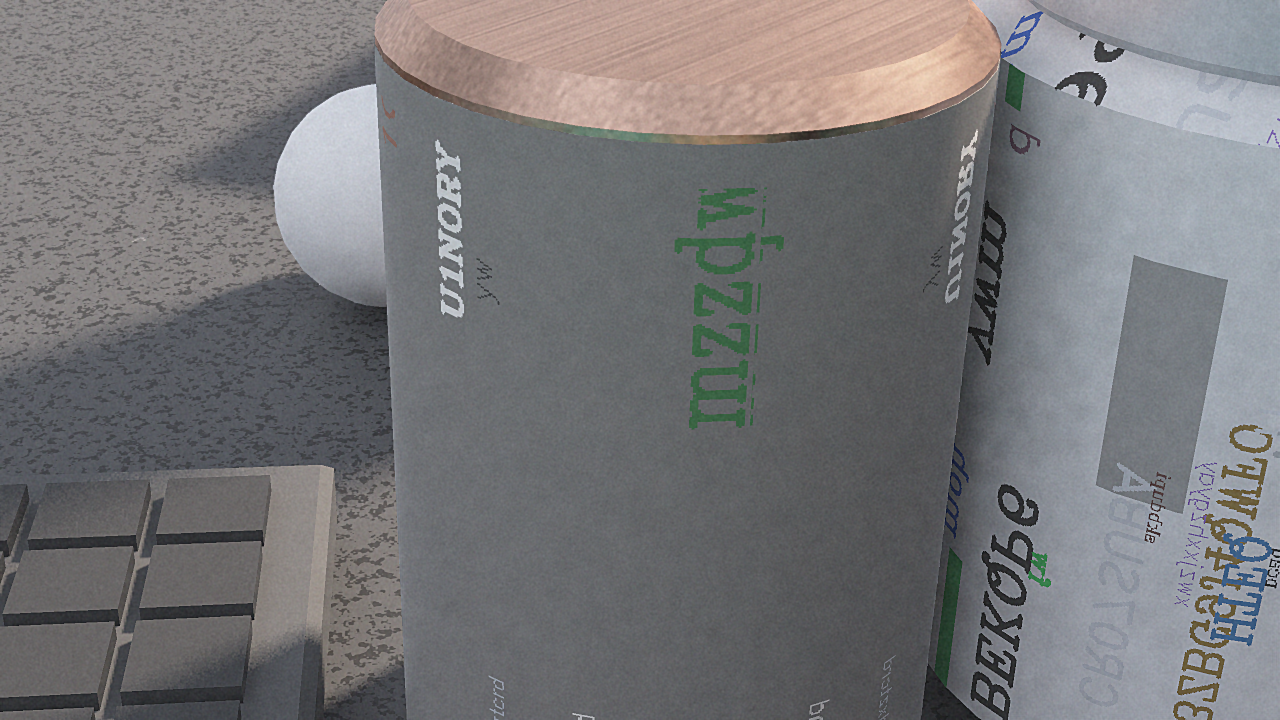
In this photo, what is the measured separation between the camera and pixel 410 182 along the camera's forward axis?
0.673ft

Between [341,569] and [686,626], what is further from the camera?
[341,569]

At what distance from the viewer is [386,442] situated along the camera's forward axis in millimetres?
335

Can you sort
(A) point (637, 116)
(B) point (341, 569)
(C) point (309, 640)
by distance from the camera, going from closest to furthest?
(A) point (637, 116) → (C) point (309, 640) → (B) point (341, 569)

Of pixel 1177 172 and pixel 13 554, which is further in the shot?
pixel 13 554

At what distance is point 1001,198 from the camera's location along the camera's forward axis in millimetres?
231

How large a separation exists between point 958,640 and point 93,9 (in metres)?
0.396

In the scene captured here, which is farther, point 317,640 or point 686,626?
point 317,640

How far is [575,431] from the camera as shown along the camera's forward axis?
203 mm

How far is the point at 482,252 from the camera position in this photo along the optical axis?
19.9 centimetres

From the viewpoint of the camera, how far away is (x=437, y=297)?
0.207 meters

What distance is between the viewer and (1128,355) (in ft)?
0.724

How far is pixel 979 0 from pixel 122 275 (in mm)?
221

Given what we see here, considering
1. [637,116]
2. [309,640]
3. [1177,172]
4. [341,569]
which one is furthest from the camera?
[341,569]

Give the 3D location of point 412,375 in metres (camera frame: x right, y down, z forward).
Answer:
(-0.027, 0.002, 0.218)

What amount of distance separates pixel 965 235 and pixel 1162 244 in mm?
24

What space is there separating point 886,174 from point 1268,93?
4.7 centimetres

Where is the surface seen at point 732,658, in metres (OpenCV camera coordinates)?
(0.011, 0.035, 0.216)

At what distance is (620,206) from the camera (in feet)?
0.619

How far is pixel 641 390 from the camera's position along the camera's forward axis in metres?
0.198

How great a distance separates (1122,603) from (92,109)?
0.338 m

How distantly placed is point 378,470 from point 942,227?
5.96 inches

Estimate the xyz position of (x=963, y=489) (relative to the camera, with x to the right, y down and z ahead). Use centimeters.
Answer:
(4.5, 1.8, 25.2)
